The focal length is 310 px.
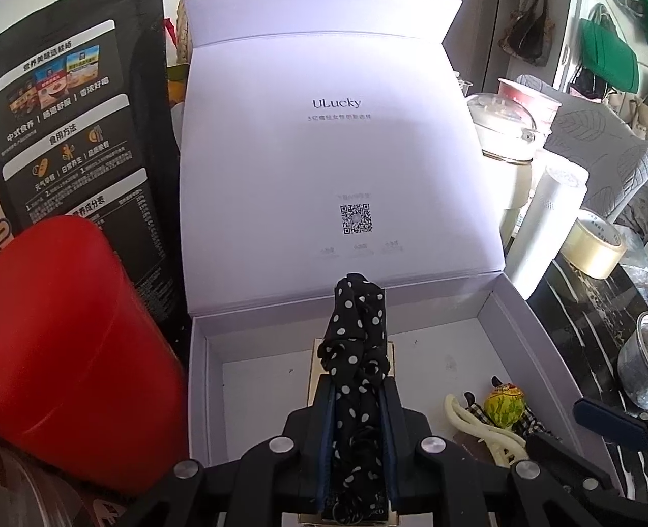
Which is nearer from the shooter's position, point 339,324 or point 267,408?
point 339,324

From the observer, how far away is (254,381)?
20.5 cm

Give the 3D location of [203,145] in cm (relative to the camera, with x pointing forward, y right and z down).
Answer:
(19.3, -8.3, -8.2)

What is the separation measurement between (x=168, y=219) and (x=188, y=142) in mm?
55

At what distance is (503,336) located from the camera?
8.18 inches

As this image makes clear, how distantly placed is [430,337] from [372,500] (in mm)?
162

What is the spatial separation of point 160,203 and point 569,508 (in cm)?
23.9

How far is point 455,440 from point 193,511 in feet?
0.57

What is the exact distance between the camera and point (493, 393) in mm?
163

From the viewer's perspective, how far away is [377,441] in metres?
0.09

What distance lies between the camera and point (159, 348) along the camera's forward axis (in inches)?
5.22

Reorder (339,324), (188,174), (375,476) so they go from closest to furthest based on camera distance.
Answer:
(375,476) → (339,324) → (188,174)

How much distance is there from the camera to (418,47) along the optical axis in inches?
8.87

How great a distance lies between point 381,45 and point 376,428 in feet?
0.92

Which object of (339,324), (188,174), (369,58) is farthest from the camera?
(369,58)

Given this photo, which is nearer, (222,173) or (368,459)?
(368,459)

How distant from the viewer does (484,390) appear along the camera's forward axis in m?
0.19

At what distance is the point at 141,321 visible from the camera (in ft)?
0.39

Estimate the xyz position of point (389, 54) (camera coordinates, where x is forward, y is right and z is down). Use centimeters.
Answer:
(22.0, 5.0, -18.2)

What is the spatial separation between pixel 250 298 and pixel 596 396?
0.30m

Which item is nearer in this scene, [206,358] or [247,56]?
[206,358]

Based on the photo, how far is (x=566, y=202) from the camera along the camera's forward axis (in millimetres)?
188

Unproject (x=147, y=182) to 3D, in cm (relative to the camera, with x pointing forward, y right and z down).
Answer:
(16.9, -11.0, -5.3)
